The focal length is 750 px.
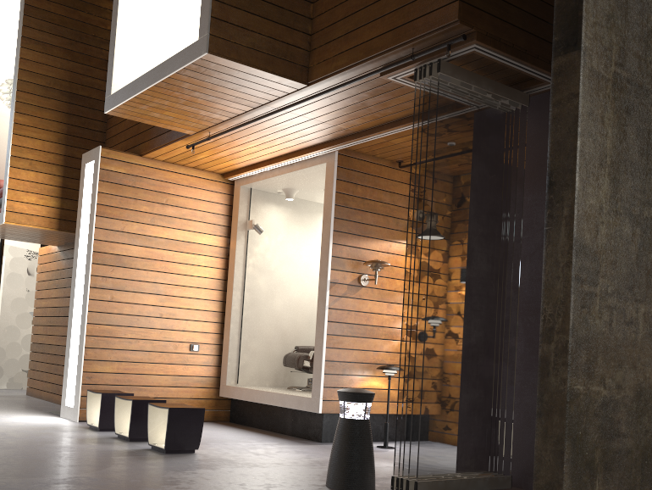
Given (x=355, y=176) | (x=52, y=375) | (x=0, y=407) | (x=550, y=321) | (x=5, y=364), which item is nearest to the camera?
(x=550, y=321)

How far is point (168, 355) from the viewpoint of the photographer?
28.6 feet

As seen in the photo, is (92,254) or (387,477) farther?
(92,254)

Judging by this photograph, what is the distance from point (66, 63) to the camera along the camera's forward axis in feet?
31.1

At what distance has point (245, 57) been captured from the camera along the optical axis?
5.82 m

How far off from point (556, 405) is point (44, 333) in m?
9.12

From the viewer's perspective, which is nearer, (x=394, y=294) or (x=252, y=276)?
(x=394, y=294)

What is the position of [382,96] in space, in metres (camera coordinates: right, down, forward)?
(0.46, -1.22, 6.31)

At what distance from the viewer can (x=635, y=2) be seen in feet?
12.2

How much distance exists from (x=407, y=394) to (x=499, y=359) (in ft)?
2.72

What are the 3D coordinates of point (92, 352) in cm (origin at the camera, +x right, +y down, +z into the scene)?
(-259, 118, 815)

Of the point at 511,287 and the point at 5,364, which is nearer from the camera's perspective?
the point at 511,287

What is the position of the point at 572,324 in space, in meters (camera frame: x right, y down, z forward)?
(1.06, 0.34, 3.26)

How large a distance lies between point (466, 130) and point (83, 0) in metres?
6.32

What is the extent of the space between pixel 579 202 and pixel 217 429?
5882mm

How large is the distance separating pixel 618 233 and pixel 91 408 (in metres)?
5.83

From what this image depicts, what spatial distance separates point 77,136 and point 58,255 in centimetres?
207

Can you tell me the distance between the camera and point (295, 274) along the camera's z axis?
972 centimetres

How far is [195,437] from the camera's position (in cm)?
626

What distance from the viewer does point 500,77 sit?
579 cm

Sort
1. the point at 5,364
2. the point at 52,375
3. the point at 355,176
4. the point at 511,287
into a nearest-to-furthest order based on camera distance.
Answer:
the point at 511,287
the point at 355,176
the point at 52,375
the point at 5,364

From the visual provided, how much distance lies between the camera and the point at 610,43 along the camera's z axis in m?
3.57

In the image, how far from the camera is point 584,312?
10.9 feet
